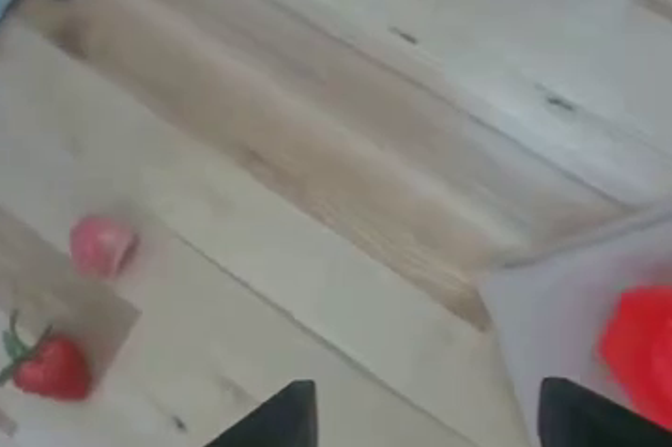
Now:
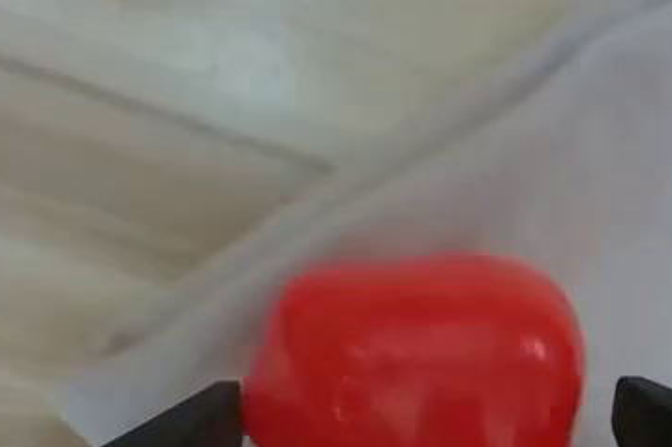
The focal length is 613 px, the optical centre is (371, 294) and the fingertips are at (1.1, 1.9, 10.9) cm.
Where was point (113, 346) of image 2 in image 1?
[505, 267]
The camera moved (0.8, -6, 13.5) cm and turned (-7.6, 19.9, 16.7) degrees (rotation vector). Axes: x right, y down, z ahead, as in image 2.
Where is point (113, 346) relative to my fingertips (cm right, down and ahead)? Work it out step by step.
Match in image 1: (505, 267)
Lens distortion: small
Without the rotation = (505, 267) rotated by (7.6, -19.9, -16.7) degrees = (267, 179)
Parallax in y = 179 - 346 = -167 px
Pixels from centre = 179 - 294 = -115 px
Depth = (focal length * move down - pixels from centre * move ahead) / parallax = (613 * (-6) - (-115) * 13.5) / (-167) = (-3678 - (-1552.5)) / (-167) = -2125.5 / (-167) = 12.7 cm
Right of the camera = (x - centre x) * depth / focal length = (113 - 371) * 12.7 / 613 = -5.3 cm
Down from the camera = (y - centre y) * depth / focal length = (346 - 294) * 12.7 / 613 = 1.1 cm
Offset = (right, down, depth) - fingertips = (-5.3, 1.1, 12.7) - (1.1, 1.9, 10.9) = (-6.4, -0.8, 1.8) cm
Would the fingertips close on that exact spot? no
